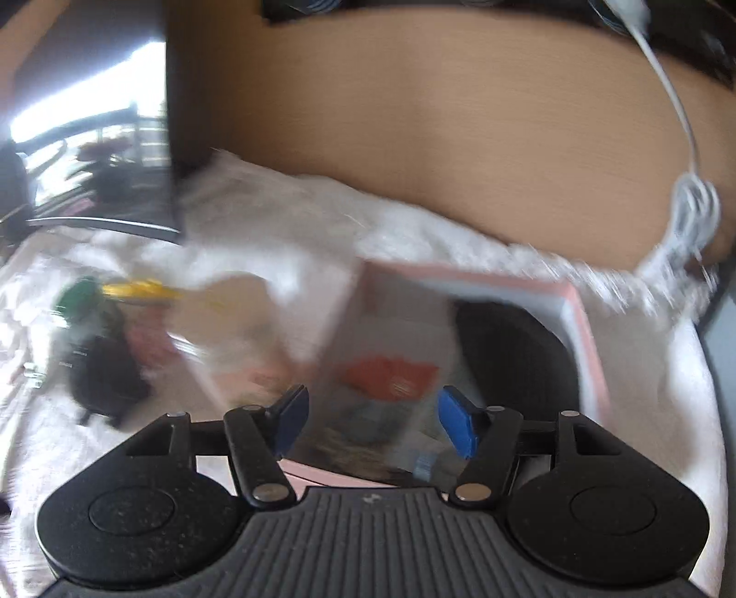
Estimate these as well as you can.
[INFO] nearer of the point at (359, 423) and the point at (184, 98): the point at (359, 423)
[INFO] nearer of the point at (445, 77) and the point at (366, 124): the point at (445, 77)
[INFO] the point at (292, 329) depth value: 32.2 centimetres
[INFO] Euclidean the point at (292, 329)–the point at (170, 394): 13.7 centimetres
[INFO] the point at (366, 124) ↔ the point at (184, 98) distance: 28.3 centimetres
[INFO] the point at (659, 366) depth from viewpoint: 24.1 centimetres
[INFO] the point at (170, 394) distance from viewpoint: 27.6 centimetres
